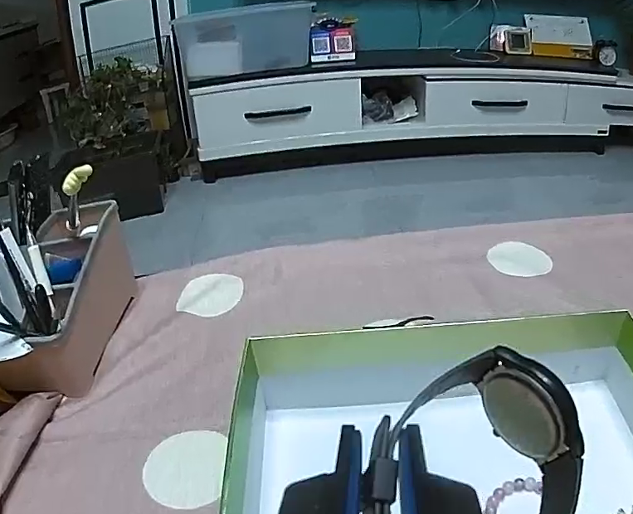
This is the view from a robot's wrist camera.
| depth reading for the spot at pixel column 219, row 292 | 50.6 centimeters |
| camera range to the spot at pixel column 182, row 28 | 159.7 centimeters |
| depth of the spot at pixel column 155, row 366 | 42.3 centimeters |
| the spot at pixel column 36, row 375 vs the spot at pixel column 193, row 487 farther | the spot at pixel column 36, row 375 |
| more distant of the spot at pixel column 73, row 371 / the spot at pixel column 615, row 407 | the spot at pixel column 73, row 371 |
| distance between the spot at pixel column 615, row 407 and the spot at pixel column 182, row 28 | 170.9 centimeters |
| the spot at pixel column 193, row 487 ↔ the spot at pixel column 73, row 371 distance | 15.2 centimeters |
